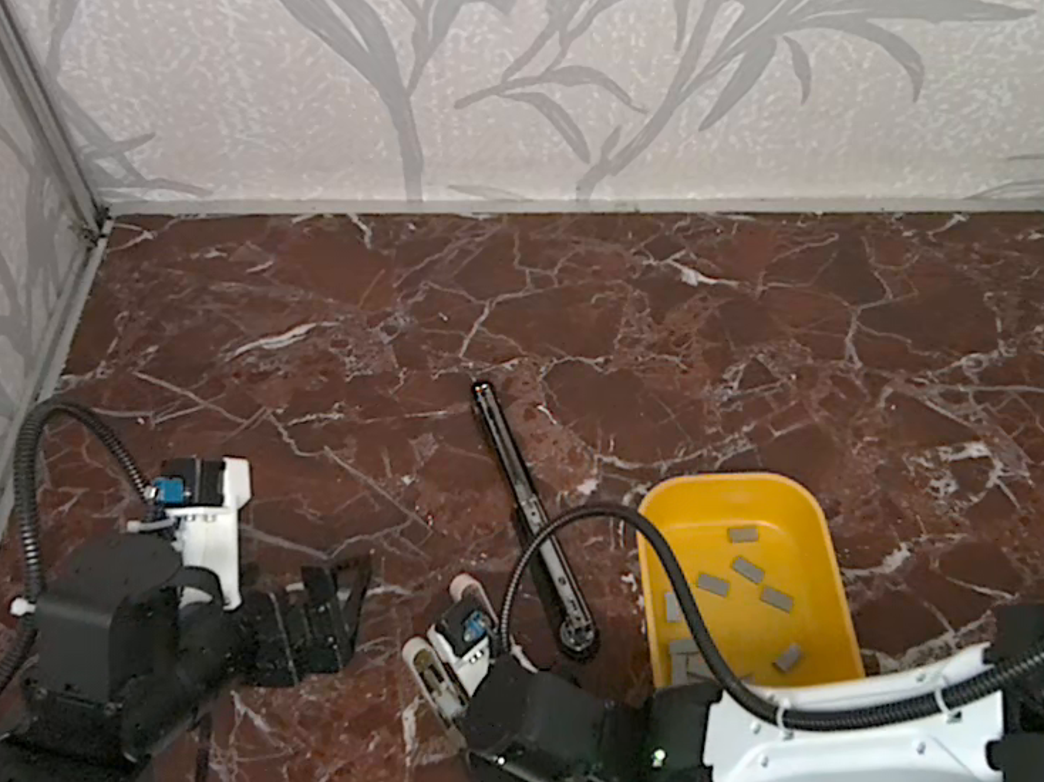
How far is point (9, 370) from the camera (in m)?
1.11
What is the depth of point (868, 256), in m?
1.20
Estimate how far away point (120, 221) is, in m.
1.24
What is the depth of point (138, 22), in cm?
107.8
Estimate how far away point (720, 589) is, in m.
0.94
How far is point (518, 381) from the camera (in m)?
1.09
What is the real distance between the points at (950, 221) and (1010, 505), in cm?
38.1
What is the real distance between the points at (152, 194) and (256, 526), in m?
0.49
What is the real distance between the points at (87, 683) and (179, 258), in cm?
74.5
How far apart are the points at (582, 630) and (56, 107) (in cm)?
78.8
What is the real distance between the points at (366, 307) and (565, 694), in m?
0.61
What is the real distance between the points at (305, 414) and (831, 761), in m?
0.66
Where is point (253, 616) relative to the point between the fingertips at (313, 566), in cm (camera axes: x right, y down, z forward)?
-1.4, 0.4, -10.2
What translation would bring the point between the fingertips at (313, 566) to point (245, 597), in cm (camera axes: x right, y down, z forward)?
-1.8, -0.8, -10.4
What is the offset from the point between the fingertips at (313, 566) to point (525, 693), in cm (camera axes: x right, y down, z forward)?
15.0, 4.8, -10.9
